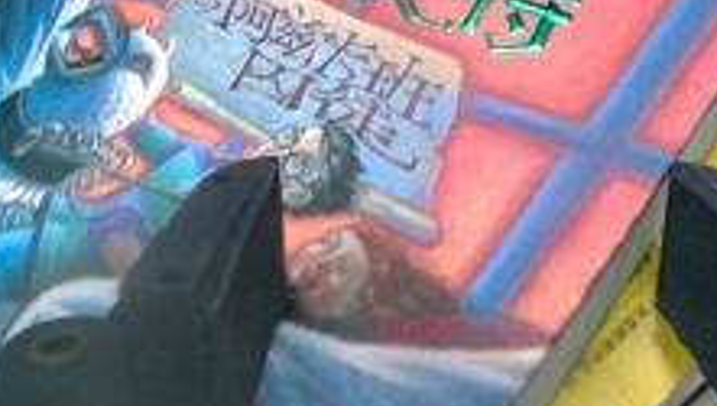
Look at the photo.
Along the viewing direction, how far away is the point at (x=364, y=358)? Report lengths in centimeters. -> 8.7 cm.
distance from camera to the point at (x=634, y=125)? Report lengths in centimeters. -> 9.0 cm.
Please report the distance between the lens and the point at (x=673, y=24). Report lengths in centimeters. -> 9.5 cm.
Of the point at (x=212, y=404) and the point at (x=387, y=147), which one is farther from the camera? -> The point at (x=387, y=147).
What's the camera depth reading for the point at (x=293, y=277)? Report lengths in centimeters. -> 9.7 cm.
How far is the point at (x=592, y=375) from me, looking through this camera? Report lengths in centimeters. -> 10.1 cm.
